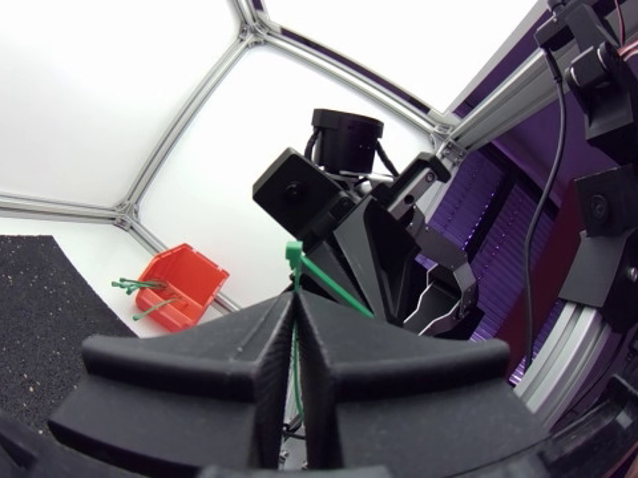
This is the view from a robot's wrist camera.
So how far away from us is the red box at (180, 284) in this picture? [millimetres]
Answer:
713 millimeters
Estimate how far the red box at (180, 284) lies from the spot at (328, 251) in the physical scene. [millimetres]
Answer:
661 millimeters
So how far away from us is the spot at (51, 268) in this picture? [millimetres]
Answer:
384 millimeters
Roughly how far is the spot at (289, 98) from the spot at (51, 268) in the actual scene? [millimetres]
Answer:
759 millimeters
Say the depth of the spot at (275, 109). [millimetres]
Answer:
822 millimeters
How far away does the spot at (380, 110) sit from the point where this was shot? [millimetres]
Answer:
812 millimeters
Depth of the spot at (289, 98) from the viewer? [millimetres]
Answer:
820 millimeters
